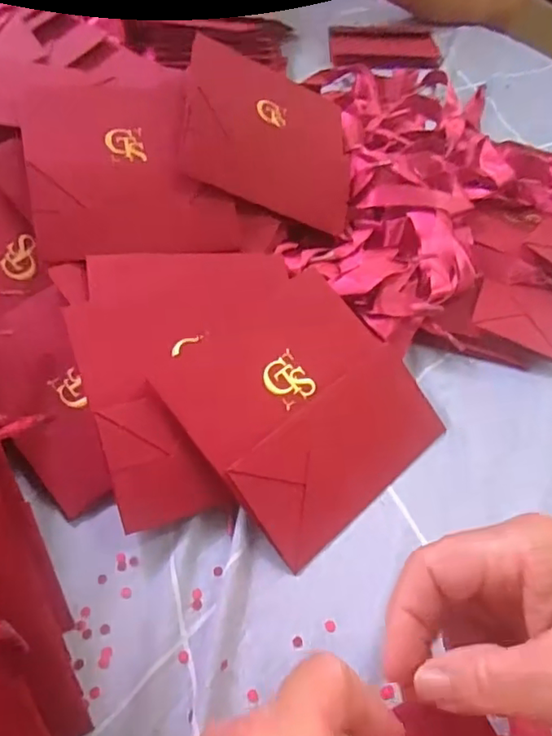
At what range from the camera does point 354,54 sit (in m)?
0.80

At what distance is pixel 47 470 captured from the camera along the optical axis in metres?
0.35

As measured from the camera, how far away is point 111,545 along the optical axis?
0.33m

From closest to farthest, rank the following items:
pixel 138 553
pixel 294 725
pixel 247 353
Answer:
pixel 294 725, pixel 138 553, pixel 247 353

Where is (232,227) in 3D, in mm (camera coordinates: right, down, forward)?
(-32, -104, 431)

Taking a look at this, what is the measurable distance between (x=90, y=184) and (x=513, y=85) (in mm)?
577

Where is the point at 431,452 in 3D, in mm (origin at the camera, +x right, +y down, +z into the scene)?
(98, 53, 370)

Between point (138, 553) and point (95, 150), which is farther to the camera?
point (95, 150)

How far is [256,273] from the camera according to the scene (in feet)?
1.36

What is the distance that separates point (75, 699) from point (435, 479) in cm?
22.8

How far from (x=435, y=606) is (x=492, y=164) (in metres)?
0.40

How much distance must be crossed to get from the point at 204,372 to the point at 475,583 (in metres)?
0.20

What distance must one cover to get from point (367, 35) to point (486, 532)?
2.688ft

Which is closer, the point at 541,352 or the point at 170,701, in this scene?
the point at 170,701

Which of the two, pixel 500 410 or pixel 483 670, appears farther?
pixel 500 410

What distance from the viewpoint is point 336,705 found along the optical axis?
7.54 inches

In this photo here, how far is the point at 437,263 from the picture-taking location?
0.43 m

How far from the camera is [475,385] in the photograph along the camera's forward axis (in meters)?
0.41

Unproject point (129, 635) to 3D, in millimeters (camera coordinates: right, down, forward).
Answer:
(-75, 137, 300)

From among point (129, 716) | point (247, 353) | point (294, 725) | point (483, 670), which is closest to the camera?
point (294, 725)

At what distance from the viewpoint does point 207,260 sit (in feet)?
1.37

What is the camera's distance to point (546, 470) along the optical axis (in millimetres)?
368

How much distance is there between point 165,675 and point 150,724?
0.02m
